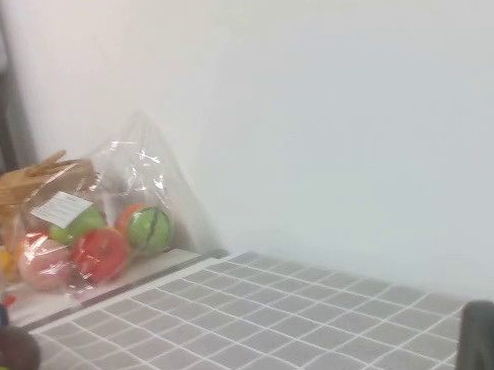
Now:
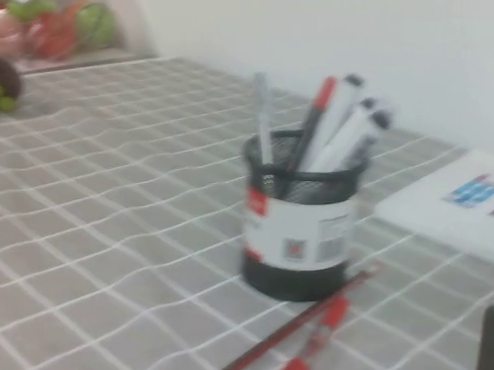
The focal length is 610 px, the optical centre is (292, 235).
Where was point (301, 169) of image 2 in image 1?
out of view
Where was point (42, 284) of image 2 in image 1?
out of view
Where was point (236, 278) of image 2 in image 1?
out of view
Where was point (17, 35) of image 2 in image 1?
[59, 265]
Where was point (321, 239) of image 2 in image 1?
out of view
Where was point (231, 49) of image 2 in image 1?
[307, 240]
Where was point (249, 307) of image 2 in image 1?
out of view
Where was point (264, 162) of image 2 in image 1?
out of view
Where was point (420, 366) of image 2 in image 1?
out of view
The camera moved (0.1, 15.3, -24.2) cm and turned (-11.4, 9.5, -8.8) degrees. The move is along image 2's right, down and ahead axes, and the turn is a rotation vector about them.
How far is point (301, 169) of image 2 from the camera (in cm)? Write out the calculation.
Same point in image 1: out of view, so can't triangulate
Depth by eye: about 43.8 cm
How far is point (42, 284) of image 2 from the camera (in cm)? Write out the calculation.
Same point in image 1: out of view, so can't triangulate
Depth by eye: about 46.2 cm
